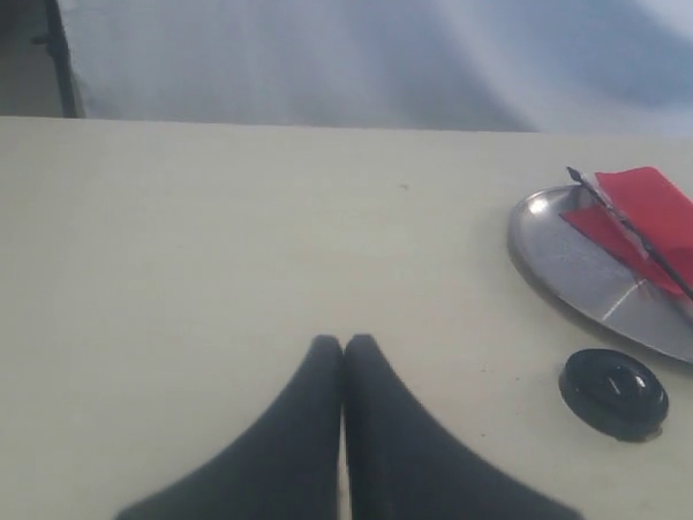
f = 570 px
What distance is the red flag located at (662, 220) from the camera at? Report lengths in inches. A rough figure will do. 21in
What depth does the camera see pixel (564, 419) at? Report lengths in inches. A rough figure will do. 14in
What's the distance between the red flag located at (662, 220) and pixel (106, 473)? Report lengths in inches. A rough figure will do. 20in
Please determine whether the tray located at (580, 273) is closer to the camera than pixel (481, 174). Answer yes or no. yes
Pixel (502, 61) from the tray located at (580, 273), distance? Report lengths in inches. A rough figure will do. 31in
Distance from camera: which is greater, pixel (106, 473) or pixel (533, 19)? pixel (533, 19)
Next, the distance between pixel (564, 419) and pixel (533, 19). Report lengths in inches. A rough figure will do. 39in
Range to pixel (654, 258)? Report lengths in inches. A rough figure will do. 20in
